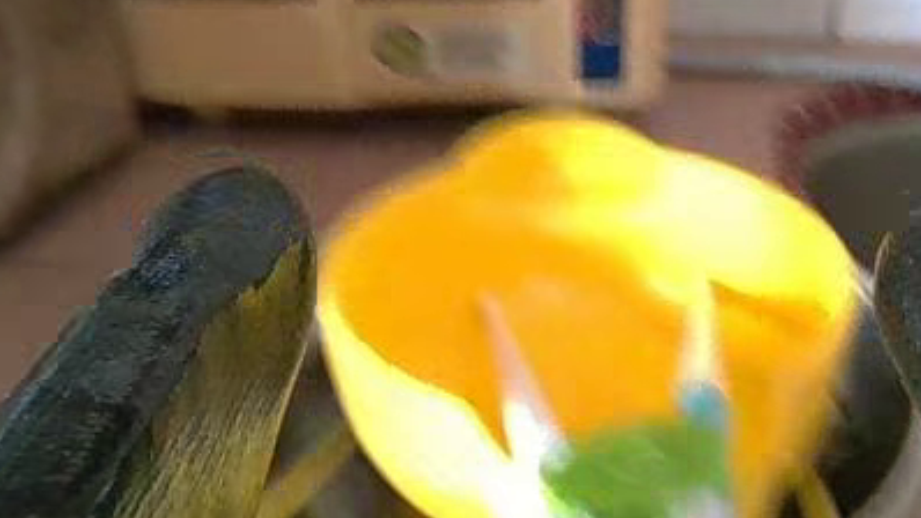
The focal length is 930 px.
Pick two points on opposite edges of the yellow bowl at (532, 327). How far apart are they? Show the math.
Actual size ≈ 10.5 cm
Opposite edges: (330, 251), (819, 436)
Size in pixels = √((819 - 330)² + (436 - 251)²) = 523 px
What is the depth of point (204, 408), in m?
0.071
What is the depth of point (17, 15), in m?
0.298
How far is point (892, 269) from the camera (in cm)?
10.0
